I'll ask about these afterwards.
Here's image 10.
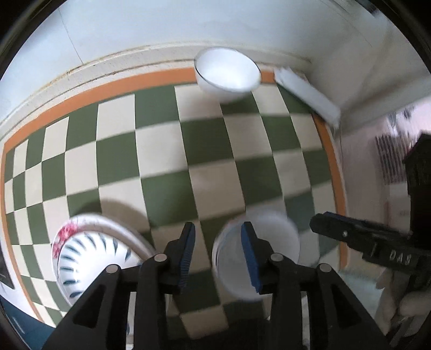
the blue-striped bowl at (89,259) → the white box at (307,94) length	55.1 centimeters.
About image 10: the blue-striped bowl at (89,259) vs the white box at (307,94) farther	The white box.
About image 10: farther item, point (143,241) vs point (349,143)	Point (349,143).
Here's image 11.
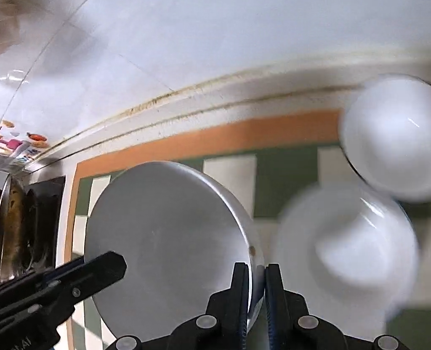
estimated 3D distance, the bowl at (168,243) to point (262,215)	13.6 centimeters.
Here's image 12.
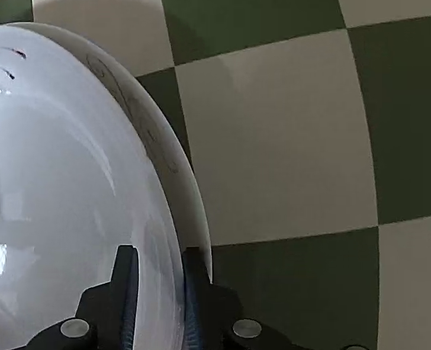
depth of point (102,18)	15.9 centimeters.
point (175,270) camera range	11.2 centimeters.
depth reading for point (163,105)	15.7 centimeters.
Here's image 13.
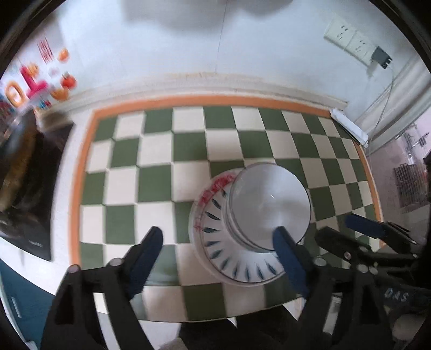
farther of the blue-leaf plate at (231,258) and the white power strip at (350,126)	The white power strip.
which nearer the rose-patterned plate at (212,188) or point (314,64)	The rose-patterned plate at (212,188).
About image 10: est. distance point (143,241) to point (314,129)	41.3 centimeters.
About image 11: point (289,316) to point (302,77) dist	25.7 centimeters.
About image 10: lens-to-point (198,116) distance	27.3 centimeters.
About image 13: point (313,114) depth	44.9 centimeters.
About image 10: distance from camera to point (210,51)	22.8 centimeters.
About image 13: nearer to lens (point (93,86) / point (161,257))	Point (161,257).
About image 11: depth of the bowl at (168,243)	16.6 centimeters.
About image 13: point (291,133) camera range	40.2 centimeters.
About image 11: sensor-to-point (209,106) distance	35.0 centimeters.
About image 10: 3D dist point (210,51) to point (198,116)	12.8 centimeters.
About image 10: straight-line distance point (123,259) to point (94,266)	6.6 centimeters.
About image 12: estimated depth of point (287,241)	15.1 centimeters.
